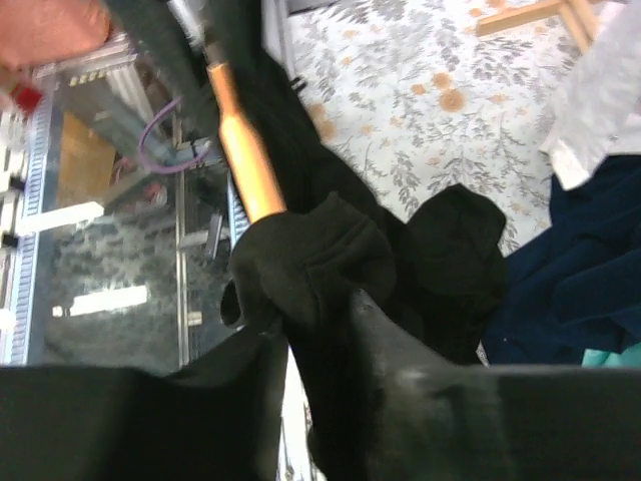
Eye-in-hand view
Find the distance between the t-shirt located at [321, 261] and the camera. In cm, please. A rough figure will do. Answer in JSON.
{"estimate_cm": 12}

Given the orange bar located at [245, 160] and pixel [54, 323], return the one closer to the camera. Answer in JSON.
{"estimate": "orange bar located at [245, 160]"}

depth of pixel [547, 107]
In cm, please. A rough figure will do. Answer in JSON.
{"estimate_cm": 58}

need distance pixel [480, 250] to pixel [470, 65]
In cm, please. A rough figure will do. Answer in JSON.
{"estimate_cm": 32}

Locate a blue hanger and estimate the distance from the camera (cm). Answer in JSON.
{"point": null, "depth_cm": null}

